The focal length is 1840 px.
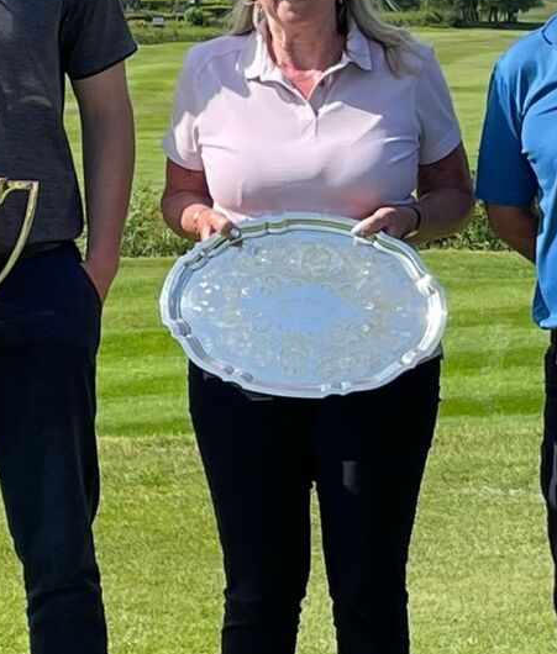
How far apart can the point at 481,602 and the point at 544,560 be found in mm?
816

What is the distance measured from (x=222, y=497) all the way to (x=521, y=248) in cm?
95

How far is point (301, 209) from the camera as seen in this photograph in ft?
13.8

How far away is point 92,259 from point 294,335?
589mm

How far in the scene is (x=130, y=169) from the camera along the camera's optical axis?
4.47 meters

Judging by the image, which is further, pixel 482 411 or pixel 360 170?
pixel 482 411

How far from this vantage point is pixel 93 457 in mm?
4427

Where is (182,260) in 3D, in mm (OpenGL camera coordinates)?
(-222, 152, -4235)

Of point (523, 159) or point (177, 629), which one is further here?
point (177, 629)

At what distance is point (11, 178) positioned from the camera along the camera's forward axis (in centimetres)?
423

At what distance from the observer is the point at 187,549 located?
302 inches

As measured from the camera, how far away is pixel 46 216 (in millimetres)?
4269

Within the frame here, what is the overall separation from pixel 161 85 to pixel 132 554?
49293mm

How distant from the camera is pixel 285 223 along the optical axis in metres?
4.17

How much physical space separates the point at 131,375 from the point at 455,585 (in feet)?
20.4

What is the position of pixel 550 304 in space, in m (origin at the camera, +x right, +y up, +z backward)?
(0.63, 0.05, -4.26)

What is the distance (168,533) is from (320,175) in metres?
4.07

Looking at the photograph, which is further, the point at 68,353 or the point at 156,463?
the point at 156,463

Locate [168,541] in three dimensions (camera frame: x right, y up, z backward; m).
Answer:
(-0.46, -0.90, -7.85)

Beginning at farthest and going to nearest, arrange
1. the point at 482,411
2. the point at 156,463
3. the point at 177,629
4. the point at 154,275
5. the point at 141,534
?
1. the point at 154,275
2. the point at 482,411
3. the point at 156,463
4. the point at 141,534
5. the point at 177,629

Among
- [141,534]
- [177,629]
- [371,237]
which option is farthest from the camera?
[141,534]

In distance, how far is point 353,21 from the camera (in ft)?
14.0

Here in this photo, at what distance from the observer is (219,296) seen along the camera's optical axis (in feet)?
14.0
